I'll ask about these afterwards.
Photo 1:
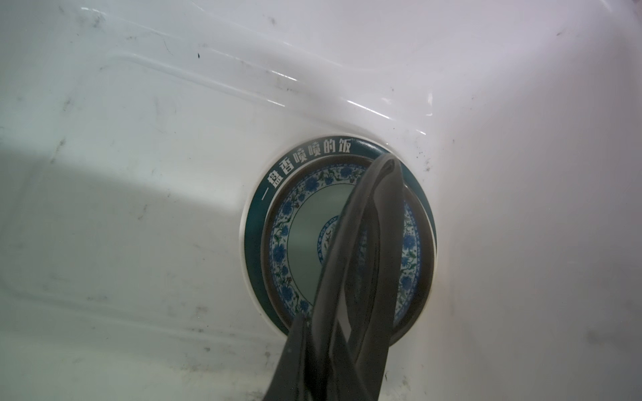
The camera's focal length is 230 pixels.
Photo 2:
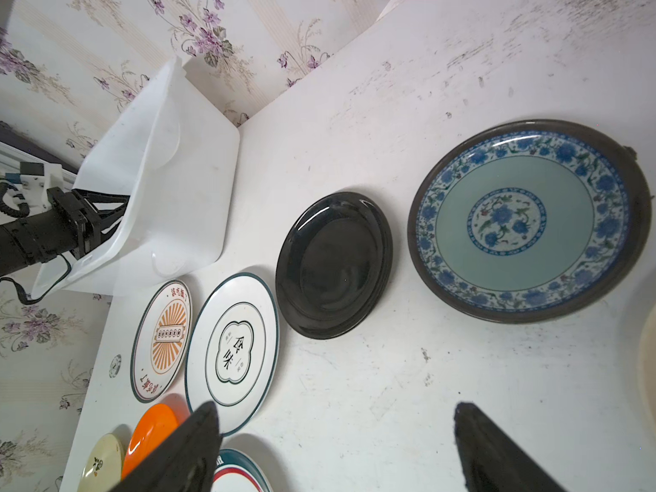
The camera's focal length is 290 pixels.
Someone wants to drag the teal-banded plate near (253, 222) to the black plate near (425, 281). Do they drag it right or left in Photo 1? Right
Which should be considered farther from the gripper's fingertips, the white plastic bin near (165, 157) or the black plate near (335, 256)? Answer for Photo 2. The white plastic bin
